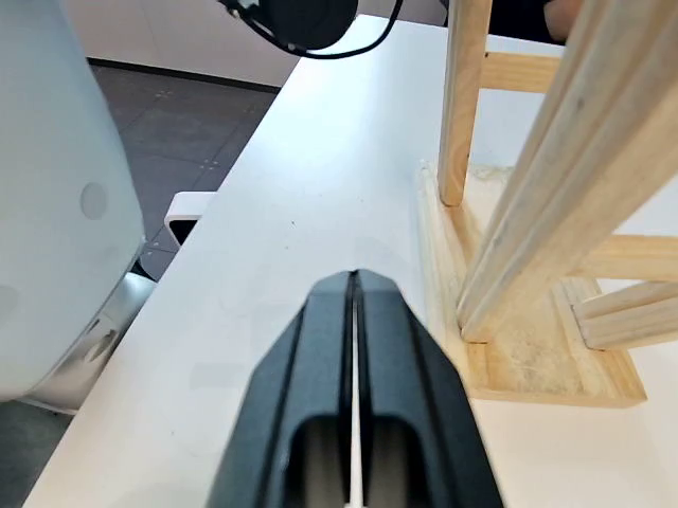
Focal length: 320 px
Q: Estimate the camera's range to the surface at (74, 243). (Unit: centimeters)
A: Around 16.6 cm.
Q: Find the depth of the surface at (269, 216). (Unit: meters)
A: The depth is 0.312 m.
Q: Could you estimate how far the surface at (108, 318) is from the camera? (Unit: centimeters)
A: Maybe 22.4 cm.
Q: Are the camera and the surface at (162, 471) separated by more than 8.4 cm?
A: yes
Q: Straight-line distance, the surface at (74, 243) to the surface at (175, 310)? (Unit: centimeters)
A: I'd say 9.3 cm.
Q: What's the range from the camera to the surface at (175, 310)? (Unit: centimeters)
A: 24.8 cm, roughly.
